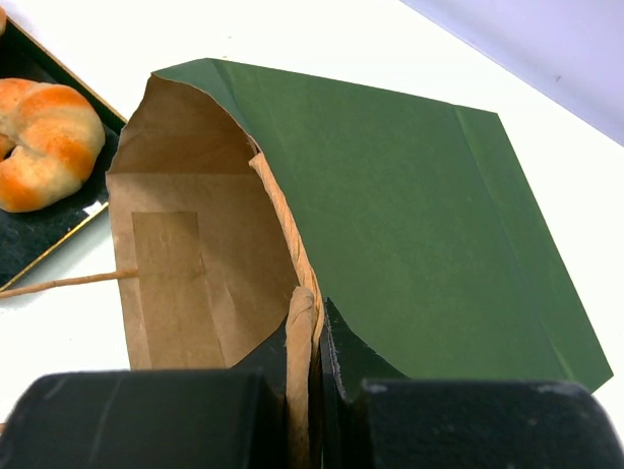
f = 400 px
Along the viewing direction, how far away is the spot at (615,240)? (Unit: mm) No need to be exact. Digits only.
419
Along the viewing direction, how far away is the spot at (73,91)? (Unit: mm) No need to be exact. Digits only.
327
Could you check which is nearer to the camera, the spot at (345,77) or the spot at (322,250)?
spot at (322,250)
Which lies at the greater depth: the spot at (261,119) or the spot at (370,134)?
spot at (370,134)
